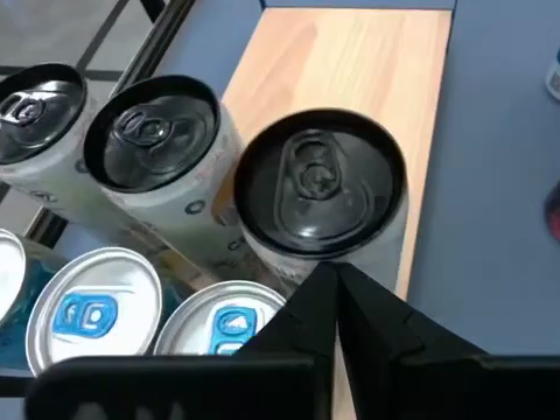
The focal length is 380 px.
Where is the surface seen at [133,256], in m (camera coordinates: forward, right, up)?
(0.134, -0.051, -0.016)

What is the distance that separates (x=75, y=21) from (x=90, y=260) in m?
2.47

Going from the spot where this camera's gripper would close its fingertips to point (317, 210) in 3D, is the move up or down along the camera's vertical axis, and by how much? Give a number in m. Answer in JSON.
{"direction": "up", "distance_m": 0.020}

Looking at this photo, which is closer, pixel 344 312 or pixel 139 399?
pixel 139 399

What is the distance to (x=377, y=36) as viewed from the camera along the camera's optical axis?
0.36 m

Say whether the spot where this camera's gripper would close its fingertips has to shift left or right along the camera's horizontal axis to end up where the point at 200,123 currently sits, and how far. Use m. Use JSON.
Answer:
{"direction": "left", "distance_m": 0.044}

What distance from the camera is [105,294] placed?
13.0 centimetres

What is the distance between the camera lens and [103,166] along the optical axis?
0.456ft

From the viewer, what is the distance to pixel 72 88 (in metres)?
0.17

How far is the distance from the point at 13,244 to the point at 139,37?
6.714ft

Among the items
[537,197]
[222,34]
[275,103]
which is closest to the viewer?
[537,197]

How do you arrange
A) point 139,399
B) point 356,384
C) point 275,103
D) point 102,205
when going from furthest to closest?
1. point 275,103
2. point 102,205
3. point 356,384
4. point 139,399

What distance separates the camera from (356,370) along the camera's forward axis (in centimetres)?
7.9

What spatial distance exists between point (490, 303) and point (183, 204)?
23.6 cm

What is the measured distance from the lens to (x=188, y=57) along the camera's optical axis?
0.47 metres

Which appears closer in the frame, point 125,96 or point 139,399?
point 139,399

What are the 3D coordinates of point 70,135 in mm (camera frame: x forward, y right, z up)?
(152, -82, 29)

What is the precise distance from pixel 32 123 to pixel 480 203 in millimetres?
303

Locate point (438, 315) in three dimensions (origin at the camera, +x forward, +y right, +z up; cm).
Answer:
(26.7, 11.5, -7.7)

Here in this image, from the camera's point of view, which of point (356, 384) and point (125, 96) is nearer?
point (356, 384)

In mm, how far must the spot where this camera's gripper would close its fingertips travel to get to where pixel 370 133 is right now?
47

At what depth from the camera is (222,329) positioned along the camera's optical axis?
0.12 m

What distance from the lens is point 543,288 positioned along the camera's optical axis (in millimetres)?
259

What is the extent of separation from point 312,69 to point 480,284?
23.9cm

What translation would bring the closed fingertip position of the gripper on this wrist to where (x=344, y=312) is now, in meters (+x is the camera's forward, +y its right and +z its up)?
(-0.023, -0.001, -0.003)

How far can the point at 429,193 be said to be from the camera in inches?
12.45

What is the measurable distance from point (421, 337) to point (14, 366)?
164mm
